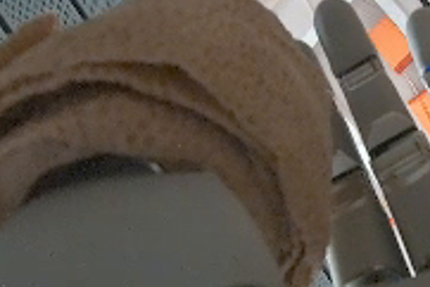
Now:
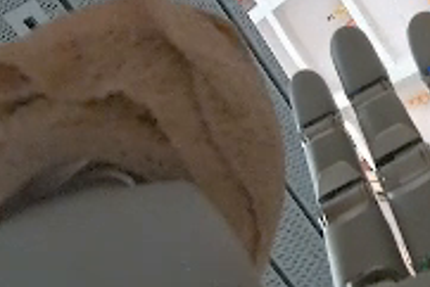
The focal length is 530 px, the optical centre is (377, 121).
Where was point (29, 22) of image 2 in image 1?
hidden
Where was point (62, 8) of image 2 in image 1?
hidden
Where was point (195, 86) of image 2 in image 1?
moved
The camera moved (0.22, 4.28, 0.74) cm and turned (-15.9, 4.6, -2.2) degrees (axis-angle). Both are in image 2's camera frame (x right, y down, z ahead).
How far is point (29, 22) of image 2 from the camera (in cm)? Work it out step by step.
In image 1: hidden, so can't triangulate
Depth by eye ~ 124.7 cm
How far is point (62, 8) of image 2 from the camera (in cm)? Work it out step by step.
In image 1: hidden, so can't triangulate
Depth by eye ~ 130.4 cm
